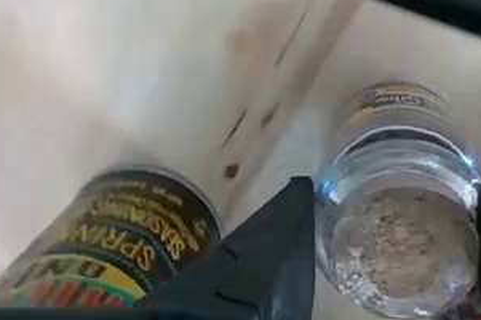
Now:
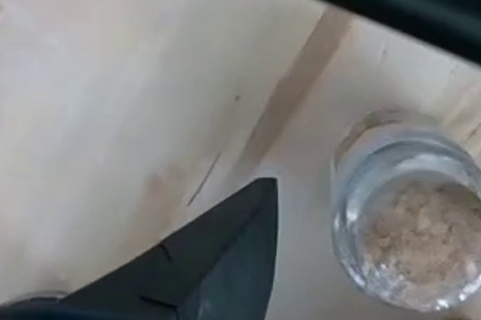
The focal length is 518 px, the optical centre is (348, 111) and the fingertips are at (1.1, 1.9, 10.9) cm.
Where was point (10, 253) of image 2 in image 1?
[89, 126]
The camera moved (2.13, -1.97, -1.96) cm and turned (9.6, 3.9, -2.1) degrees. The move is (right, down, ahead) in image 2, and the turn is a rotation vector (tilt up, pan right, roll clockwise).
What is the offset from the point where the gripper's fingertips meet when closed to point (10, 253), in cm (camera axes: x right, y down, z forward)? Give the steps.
In image 1: (89, 126)
Lens distortion: small
Without the rotation = (89, 126) rotated by (-9.6, -3.9, 2.1) degrees = (36, 206)
Disparity in y = 206 - 253 = -47 px
Pixels from centre = 206 - 111 = 95 px
Depth = (focal length · move down - pixels from centre · move ahead) / disparity = (518 · (-1.97) - 95 · (-1.96)) / (-47) = (-1020.46 - (-186.2)) / (-47) = -834.26 / (-47) = 17.8 cm
Right of the camera ≈ -11.8 cm
Down from the camera ≈ 4.9 cm
Offset = (right, down, depth) - fingertips = (-11.8, 4.9, 17.8) - (1.1, 1.9, 10.9) = (-12.9, 3.0, 6.9) cm
Would the fingertips close on that exact spot? no
